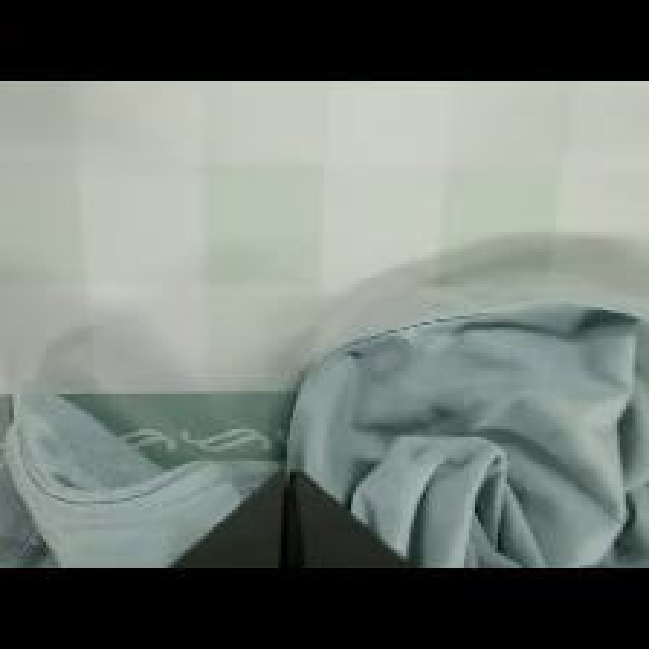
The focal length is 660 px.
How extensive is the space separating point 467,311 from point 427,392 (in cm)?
3.2

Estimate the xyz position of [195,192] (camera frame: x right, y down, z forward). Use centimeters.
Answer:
(-2.9, -5.7, 22.6)

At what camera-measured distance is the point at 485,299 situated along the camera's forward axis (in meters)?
0.241

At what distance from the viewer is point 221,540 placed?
143 millimetres

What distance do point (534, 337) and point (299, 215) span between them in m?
0.094

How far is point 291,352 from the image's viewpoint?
0.250 m

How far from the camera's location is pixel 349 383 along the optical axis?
23.5cm

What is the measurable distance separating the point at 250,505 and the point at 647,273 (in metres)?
0.180

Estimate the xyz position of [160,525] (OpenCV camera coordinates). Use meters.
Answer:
(-0.041, 0.056, 0.224)

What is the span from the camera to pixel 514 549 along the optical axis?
23.0 centimetres

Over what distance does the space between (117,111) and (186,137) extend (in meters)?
0.023

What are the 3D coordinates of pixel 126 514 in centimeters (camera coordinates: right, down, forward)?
(-5.2, 5.1, 22.1)

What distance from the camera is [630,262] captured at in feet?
0.809

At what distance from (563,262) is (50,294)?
18.6cm

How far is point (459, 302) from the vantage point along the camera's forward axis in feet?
0.789

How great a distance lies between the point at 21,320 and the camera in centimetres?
23.7

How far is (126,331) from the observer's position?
242 mm
